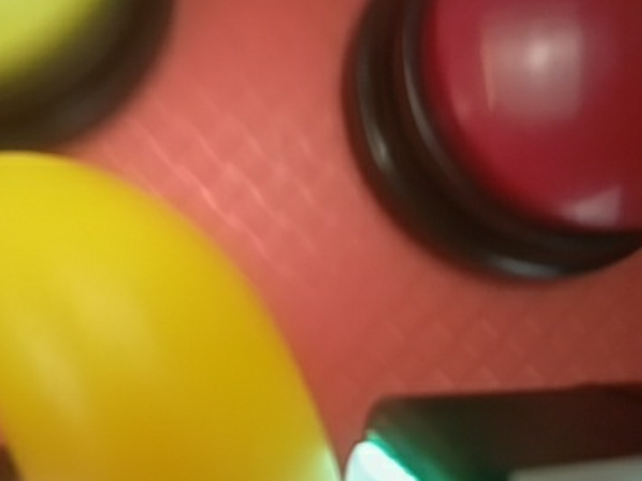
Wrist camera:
Query: Judging by depth only, is the spot at pixel [509, 199] nearer to the viewer than the spot at pixel [244, 121]? (yes/no)
Result: yes
Query: How much distance separates the camera from the spot at pixel [626, 181]?
Result: roughly 12 cm
Query: What distance separates the spot at pixel [527, 215] from the camera?
Result: roughly 12 cm
Query: How far from the camera would you say the spot at pixel [484, 276] is?
Result: roughly 15 cm
Query: What distance separates the spot at pixel [262, 274] from the camera?
Result: roughly 14 cm
